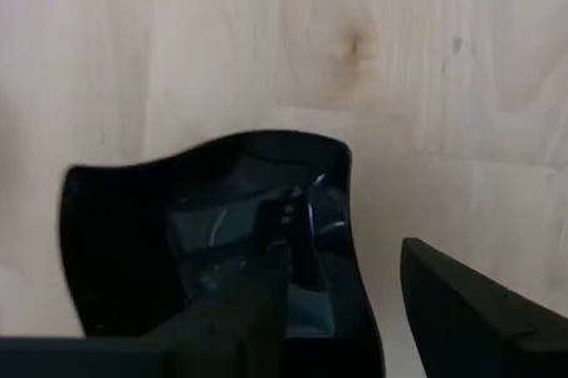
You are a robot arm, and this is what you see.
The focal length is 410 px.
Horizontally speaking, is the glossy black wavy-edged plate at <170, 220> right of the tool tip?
No
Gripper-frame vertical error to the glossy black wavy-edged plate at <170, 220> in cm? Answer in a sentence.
Seen from the wrist camera, the glossy black wavy-edged plate at <170, 220> sits off the gripper axis vertically, at 0.8 cm up.
